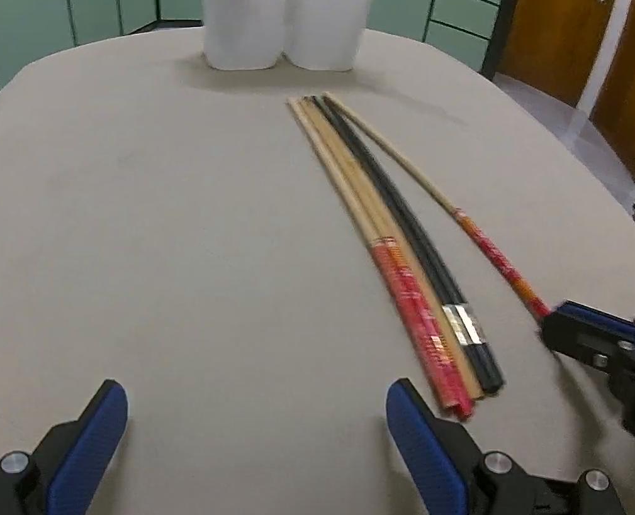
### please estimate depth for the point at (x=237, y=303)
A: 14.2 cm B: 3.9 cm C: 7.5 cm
A: 14.2 cm

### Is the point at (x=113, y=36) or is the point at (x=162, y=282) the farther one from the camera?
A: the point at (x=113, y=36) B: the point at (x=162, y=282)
A: the point at (x=113, y=36)

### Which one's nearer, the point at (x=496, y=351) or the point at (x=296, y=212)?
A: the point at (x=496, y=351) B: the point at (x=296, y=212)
A: the point at (x=496, y=351)

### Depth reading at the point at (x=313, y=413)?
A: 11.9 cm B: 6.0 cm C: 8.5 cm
A: 11.9 cm

